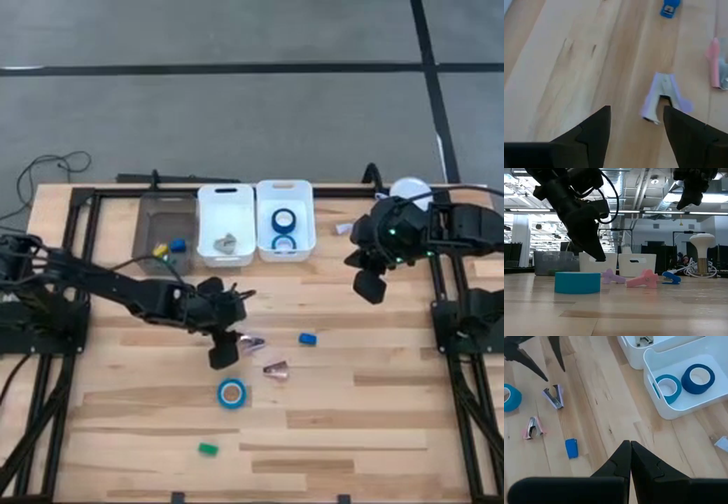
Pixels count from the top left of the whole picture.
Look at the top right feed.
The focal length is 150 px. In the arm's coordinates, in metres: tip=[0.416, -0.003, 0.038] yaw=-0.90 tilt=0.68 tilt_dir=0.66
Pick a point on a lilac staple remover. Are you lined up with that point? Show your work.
Lilac staple remover: pixel (663, 93)
Spot straight below the gripper: (634, 119)
Gap right in the image ≈ 0.030 m
Gap up in the image ≈ 0.023 m
Image right, in the arm's axes = (cos(yaw), sin(yaw)) = (cos(-0.90), sin(-0.90)) = (0.622, -0.783)
Image up, in the arm's axes = (-sin(yaw), cos(yaw)) = (0.783, 0.622)
Move = gap right × image right + gap up × image up = 0.030 × (0.622, -0.783) + 0.023 × (0.783, 0.622) = (0.037, -0.009) m
Target = tip + move = (0.416, -0.003) + (0.037, -0.009) = (0.453, -0.012) m
Distance to move = √(0.037² + (-0.009)²) = 0.038 m
Lined up (within 0.02 m)? 0.038 ≥ 0.02, so no
